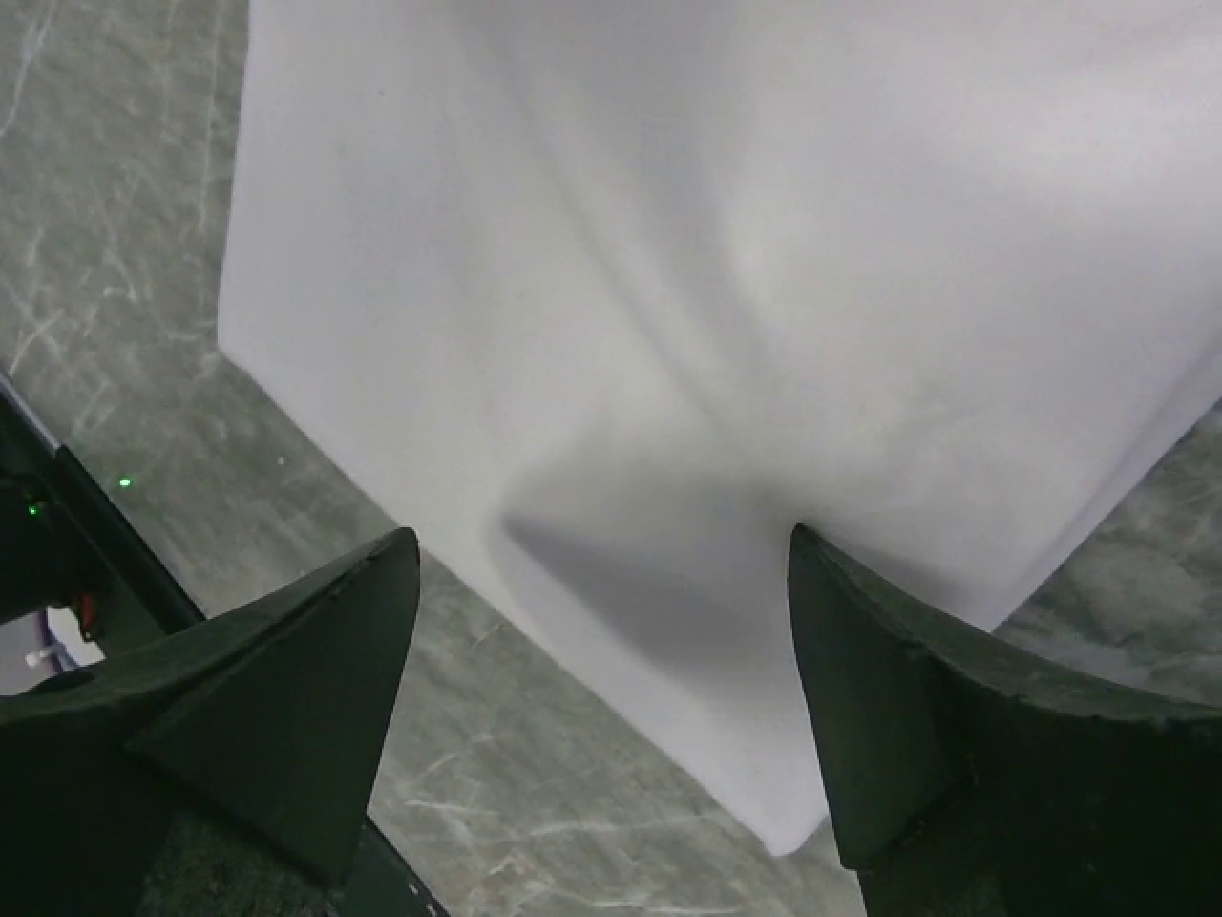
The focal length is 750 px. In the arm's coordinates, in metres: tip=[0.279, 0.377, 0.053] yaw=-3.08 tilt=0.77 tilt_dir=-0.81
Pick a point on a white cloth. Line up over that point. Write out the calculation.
White cloth: at (631, 287)
Spot straight below the gripper: (662, 508)
Gap right in the image ≈ -0.009 m
Gap up in the image ≈ 0.048 m
Image right, in the arm's axes = (cos(yaw), sin(yaw)) = (cos(-3.08), sin(-3.08)) = (-0.998, -0.062)
Image up, in the arm's axes = (-sin(yaw), cos(yaw)) = (0.062, -0.998)
Move = gap right × image right + gap up × image up = -0.009 × (-0.998, -0.062) + 0.048 × (0.062, -0.998) = (0.012, -0.047) m
Goal = tip + move = (0.279, 0.377) + (0.012, -0.047) = (0.291, 0.330) m
Distance to move = √(0.012² + (-0.047)²) = 0.049 m
Already lined up (within 0.02 m)? 0.049 ≥ 0.02, so no
